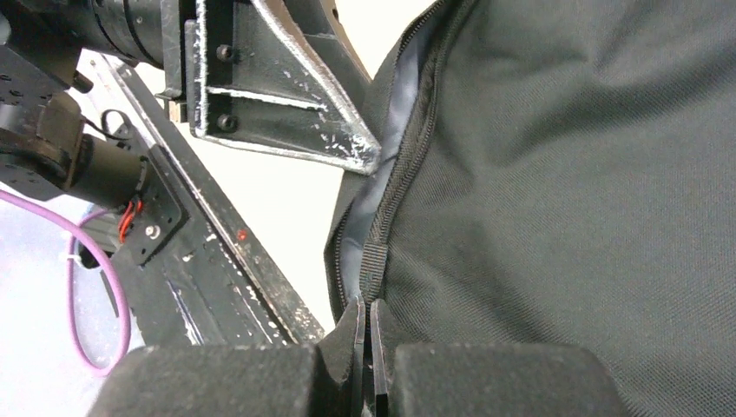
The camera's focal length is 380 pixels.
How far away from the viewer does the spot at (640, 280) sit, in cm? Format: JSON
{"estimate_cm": 14.7}

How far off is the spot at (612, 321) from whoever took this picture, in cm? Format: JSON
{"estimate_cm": 14.6}

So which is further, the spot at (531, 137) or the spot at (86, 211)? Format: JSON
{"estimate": "spot at (86, 211)"}

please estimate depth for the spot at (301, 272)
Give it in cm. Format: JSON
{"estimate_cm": 29.6}

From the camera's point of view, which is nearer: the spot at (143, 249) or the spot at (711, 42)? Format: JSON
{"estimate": "spot at (711, 42)"}

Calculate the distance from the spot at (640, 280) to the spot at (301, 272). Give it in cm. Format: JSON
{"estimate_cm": 22.1}

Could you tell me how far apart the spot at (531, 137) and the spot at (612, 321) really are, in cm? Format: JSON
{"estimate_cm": 8.9}

